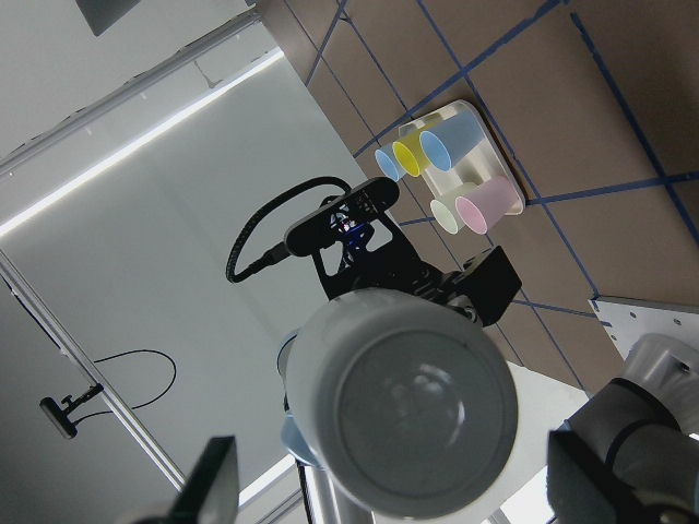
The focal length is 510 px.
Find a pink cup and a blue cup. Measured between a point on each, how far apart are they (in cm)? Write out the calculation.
Pink cup: pixel (484, 206), depth ≈ 83.3 cm
Blue cup: pixel (448, 142), depth ≈ 79.6 cm
Gap in the image plane ≈ 11.7 cm
Depth gap = 83.3 - 79.6 = 3.7 cm
Straight-line distance = √(gap in the image plane² + depth gap²) = √(11.7² + 3.7²) = 12.3 cm
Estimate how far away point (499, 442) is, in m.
0.143
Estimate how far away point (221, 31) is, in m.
1.373
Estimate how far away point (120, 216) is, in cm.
236.5
